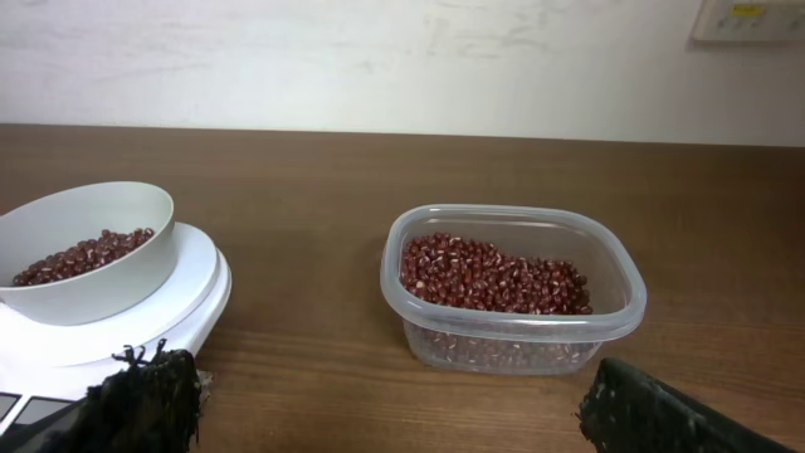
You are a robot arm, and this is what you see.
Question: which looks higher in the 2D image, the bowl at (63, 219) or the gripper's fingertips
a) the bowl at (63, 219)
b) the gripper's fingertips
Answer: a

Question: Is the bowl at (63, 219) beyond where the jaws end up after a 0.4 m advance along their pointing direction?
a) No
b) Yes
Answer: a

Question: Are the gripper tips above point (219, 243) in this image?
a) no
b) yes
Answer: a

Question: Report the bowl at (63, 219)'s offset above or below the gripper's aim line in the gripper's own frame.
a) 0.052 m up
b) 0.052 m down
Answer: b

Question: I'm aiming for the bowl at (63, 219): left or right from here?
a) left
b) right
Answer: a

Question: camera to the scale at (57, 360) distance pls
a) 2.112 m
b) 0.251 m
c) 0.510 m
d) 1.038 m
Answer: b

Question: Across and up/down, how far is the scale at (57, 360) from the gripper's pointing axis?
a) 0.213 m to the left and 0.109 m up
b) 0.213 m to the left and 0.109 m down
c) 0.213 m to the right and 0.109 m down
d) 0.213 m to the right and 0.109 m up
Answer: b

